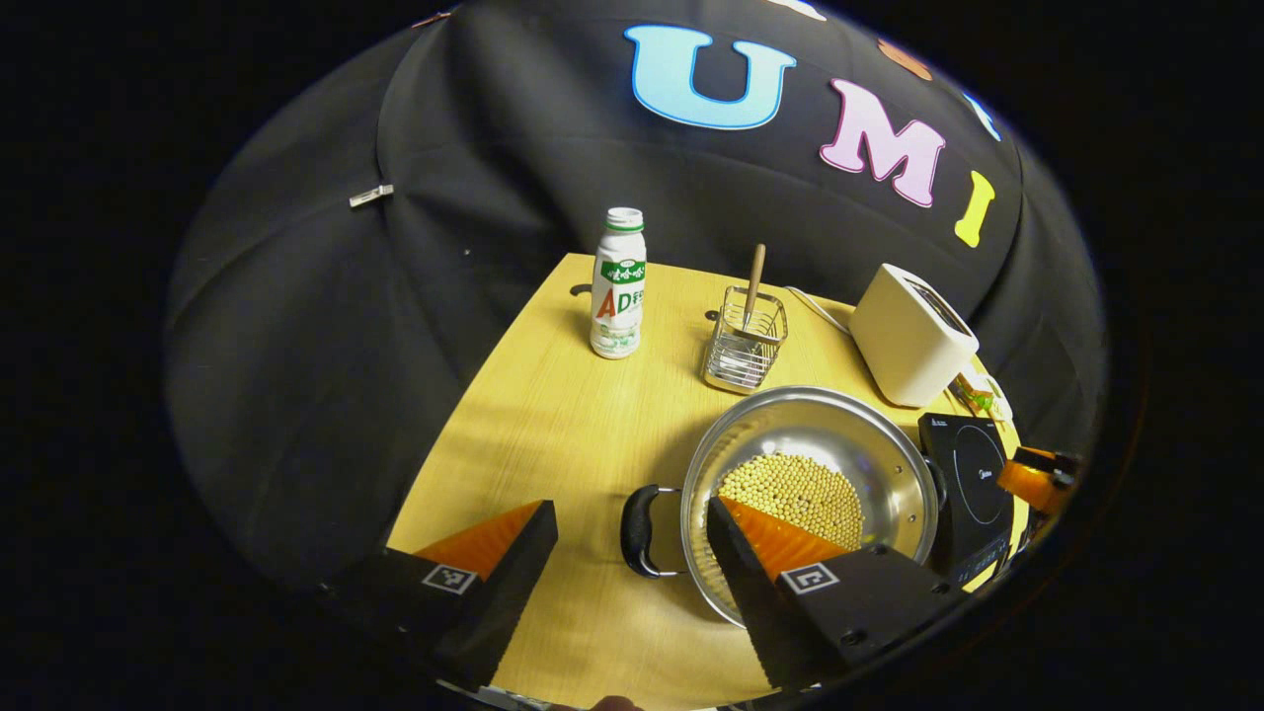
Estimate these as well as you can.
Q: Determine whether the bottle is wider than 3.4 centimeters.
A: yes
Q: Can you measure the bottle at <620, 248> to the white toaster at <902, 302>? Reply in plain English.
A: Approximately 43.2 centimeters.
